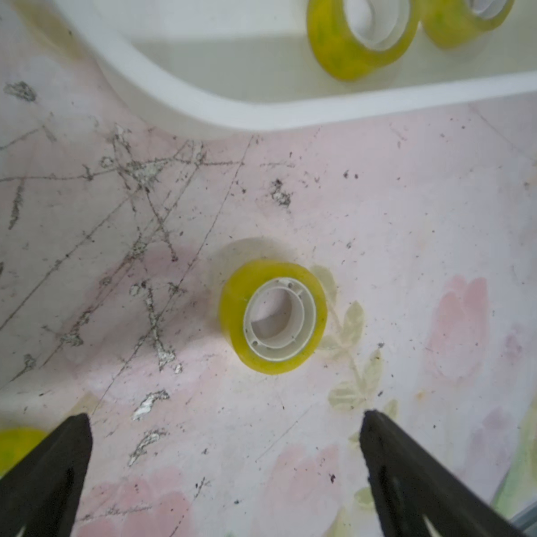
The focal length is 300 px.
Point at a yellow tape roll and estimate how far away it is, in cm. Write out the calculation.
Location: (277, 349)
Edges: (265, 373), (279, 262)
Span in pixels = √((279 − 265)² + (373 − 262)²) = 112 px
Actual span ≈ 4.7 cm
Distance = focal length × actual span ÷ span in pixels = 300 × 4.7 ÷ 112 = 12.6 cm
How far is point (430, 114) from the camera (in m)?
0.167
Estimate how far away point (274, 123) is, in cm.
7.0
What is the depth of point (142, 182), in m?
0.126
